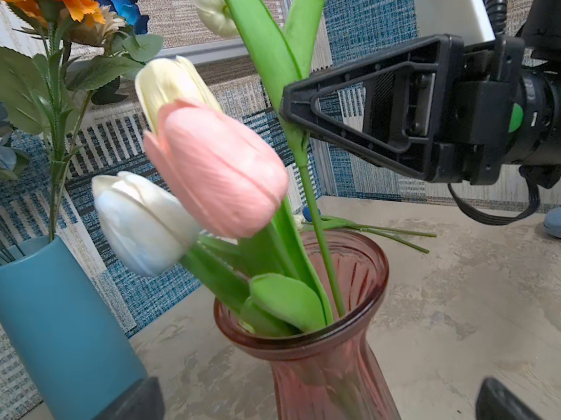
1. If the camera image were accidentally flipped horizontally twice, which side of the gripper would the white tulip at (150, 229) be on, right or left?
left
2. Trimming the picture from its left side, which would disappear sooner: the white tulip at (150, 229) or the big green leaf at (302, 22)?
the white tulip
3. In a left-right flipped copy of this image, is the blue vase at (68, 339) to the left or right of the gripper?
right
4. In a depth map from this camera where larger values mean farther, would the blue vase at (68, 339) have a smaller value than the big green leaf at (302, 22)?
no
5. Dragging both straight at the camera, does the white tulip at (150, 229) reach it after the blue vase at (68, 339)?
no
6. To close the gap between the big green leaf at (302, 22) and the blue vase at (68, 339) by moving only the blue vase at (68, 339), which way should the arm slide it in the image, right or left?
right
